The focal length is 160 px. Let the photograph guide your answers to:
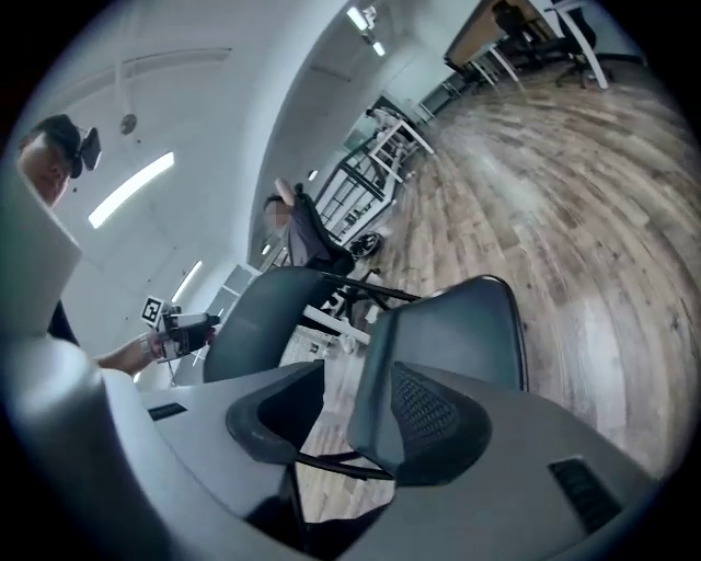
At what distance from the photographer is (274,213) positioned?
1.226 meters

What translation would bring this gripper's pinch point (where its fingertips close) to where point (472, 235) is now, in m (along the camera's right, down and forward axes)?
(0.712, -0.314, 0.735)

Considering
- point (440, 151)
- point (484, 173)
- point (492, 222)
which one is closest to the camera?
point (492, 222)

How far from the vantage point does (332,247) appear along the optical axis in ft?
4.047

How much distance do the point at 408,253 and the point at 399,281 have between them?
26.9 centimetres

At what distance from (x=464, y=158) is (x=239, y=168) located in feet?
11.959

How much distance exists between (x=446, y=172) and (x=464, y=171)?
1.092ft

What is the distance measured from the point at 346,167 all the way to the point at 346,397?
2854 millimetres

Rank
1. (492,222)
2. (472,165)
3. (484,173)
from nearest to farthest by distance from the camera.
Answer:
1. (492,222)
2. (484,173)
3. (472,165)

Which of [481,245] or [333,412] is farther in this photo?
[333,412]

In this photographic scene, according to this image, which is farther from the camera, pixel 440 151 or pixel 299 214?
pixel 440 151

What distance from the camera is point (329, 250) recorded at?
1.243m

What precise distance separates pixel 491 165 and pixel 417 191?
0.988 meters

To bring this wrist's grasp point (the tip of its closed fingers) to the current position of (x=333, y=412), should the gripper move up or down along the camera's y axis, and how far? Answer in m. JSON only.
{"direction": "down", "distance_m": 0.929}

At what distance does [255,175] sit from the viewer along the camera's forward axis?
251.5 cm

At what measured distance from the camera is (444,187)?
4.481 feet

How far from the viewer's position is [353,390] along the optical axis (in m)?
1.000

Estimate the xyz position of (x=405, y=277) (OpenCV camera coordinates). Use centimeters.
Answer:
(38.1, -0.8, 118.2)

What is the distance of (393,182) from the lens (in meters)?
2.798

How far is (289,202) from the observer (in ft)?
3.776

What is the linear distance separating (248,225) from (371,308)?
397.0cm

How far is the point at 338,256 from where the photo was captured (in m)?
1.257

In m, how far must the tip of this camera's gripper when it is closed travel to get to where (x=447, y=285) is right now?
0.888

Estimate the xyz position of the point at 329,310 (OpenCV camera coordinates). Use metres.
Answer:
(-0.232, 0.297, 1.517)

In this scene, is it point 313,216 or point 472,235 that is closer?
point 472,235

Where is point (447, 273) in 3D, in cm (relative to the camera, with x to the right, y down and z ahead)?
(53.6, -3.2, 87.3)

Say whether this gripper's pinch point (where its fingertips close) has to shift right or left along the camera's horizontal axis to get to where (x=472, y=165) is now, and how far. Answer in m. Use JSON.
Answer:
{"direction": "right", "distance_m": 1.089}
